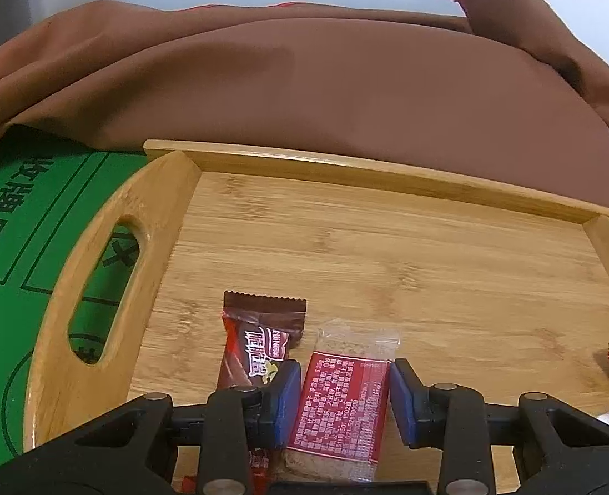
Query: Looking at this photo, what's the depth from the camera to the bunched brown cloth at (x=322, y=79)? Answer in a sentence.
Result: From the lens, the bunched brown cloth at (x=322, y=79) is about 11.1 in away.
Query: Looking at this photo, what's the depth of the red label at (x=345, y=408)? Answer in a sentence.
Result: From the lens, the red label at (x=345, y=408) is about 5.7 in away.
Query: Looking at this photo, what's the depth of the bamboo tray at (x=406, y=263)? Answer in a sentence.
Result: From the lens, the bamboo tray at (x=406, y=263) is about 9.1 in away.
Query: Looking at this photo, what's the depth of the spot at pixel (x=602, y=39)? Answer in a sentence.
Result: From the lens, the spot at pixel (x=602, y=39) is about 24.3 in away.
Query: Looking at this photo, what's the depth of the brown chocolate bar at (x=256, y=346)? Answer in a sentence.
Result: From the lens, the brown chocolate bar at (x=256, y=346) is about 6.5 in away.
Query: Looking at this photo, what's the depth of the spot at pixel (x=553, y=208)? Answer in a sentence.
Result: From the lens, the spot at pixel (x=553, y=208) is about 10.9 in away.
